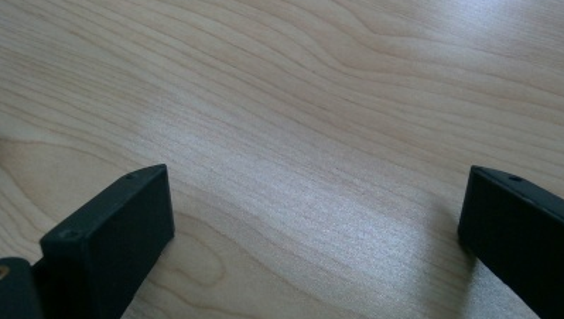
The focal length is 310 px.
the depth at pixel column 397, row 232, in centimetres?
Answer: The depth is 9.8cm.
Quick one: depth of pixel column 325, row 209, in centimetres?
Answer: Depth: 10.1cm.
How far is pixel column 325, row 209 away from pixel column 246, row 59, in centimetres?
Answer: About 7.2cm, straight-line.
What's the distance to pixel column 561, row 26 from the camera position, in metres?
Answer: That's 0.137m.
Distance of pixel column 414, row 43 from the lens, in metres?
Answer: 0.134m.
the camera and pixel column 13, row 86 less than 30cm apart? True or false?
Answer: true
